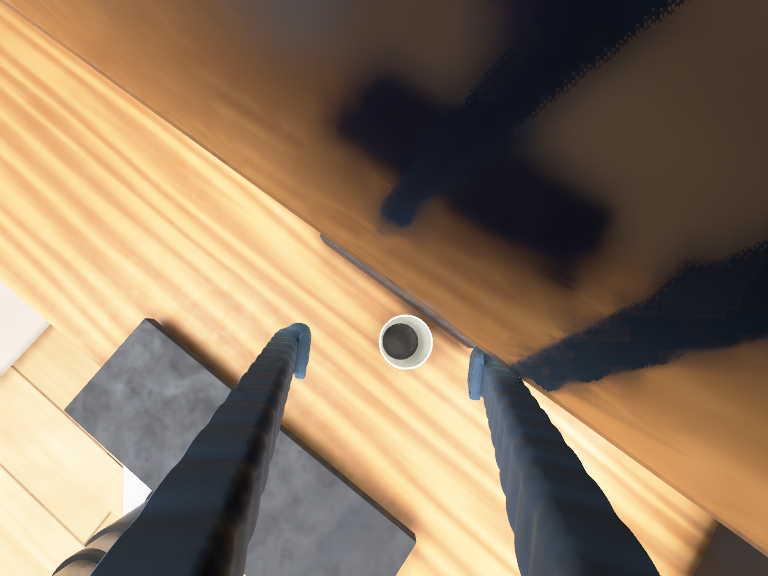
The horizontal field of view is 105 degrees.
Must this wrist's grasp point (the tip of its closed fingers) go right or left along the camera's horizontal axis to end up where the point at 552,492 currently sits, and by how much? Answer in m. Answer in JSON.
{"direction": "right", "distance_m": 0.044}

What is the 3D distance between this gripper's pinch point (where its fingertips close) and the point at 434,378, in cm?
23.5

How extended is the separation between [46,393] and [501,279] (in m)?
1.881

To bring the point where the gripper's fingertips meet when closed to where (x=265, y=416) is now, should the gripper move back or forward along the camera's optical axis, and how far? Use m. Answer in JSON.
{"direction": "back", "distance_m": 0.183}

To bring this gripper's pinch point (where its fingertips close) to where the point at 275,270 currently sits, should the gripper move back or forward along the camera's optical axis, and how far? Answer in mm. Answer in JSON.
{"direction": "forward", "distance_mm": 236}

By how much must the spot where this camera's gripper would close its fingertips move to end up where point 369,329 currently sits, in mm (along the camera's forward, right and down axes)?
(218, -30, 3)

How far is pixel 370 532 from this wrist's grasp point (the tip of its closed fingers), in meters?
0.318

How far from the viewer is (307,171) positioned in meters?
0.089

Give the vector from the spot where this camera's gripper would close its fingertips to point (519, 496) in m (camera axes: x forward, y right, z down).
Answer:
(-0.195, 0.041, 0.001)

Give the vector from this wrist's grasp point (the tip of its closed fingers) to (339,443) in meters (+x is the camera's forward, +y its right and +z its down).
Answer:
(0.185, -0.078, 0.184)

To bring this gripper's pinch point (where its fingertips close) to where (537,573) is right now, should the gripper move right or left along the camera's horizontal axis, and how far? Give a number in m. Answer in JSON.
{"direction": "right", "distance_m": 0.034}

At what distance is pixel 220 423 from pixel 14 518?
6.267 feet

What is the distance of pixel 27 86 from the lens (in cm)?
59.7

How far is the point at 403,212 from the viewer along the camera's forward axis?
6.9 cm

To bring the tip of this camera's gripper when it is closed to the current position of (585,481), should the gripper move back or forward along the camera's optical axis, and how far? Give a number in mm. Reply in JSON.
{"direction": "back", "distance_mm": 202}

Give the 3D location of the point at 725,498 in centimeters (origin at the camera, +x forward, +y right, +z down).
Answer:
(10.0, 11.7, 7.2)

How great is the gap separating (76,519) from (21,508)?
0.223 m

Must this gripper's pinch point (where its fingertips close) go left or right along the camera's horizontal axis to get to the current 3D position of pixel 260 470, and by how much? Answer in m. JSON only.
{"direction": "left", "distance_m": 0.044}

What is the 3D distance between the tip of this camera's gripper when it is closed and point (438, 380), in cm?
23.8

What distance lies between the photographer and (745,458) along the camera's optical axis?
0.065 m
